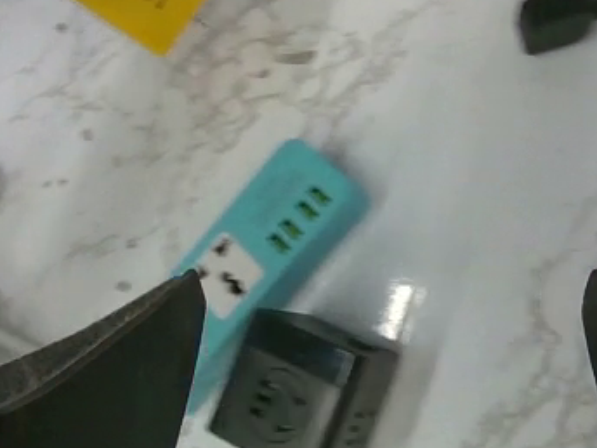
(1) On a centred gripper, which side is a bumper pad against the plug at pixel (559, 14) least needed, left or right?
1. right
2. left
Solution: 2
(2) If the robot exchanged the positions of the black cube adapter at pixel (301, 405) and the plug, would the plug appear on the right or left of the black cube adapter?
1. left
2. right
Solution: 1
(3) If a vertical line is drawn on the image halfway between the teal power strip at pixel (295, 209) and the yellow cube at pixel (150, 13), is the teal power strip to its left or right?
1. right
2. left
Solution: 1
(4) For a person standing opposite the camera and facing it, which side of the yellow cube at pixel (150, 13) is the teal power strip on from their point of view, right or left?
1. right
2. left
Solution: 2
